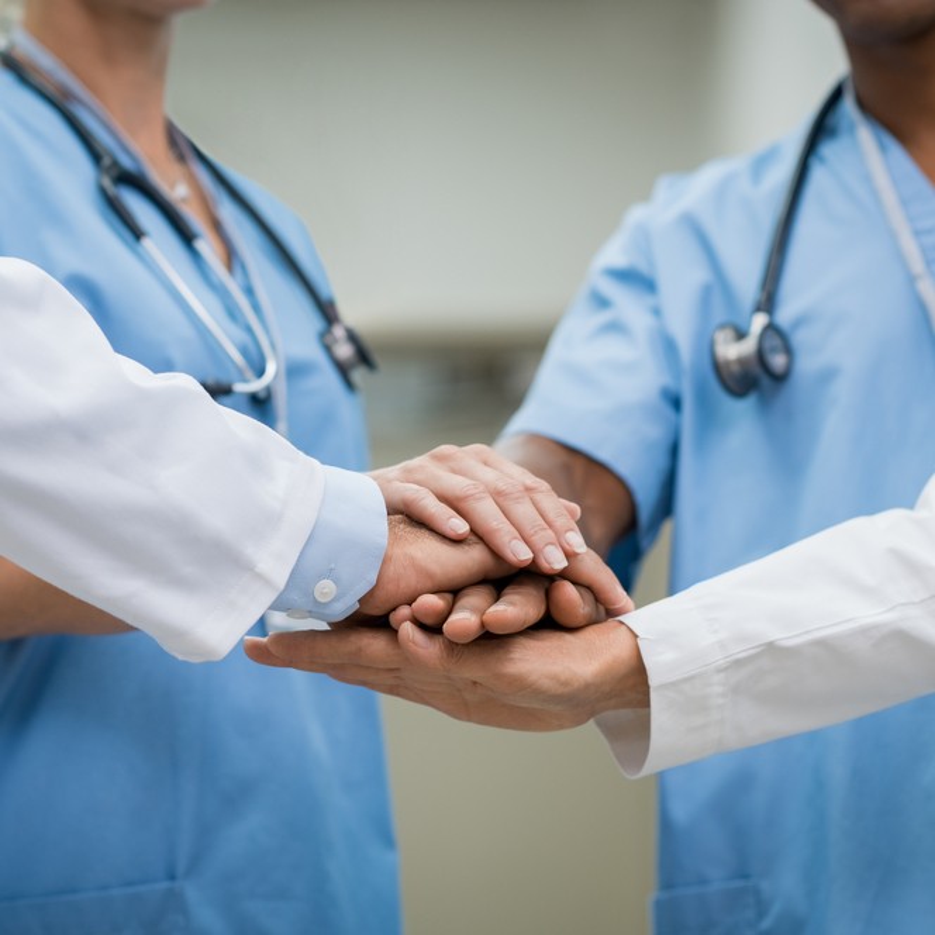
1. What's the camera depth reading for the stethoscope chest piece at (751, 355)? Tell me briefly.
Roughly 1.31 m.
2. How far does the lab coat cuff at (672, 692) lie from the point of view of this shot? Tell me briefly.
Its depth is about 1.13 m.
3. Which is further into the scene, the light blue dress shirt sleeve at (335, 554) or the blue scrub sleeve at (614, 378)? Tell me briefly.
Probably the blue scrub sleeve.
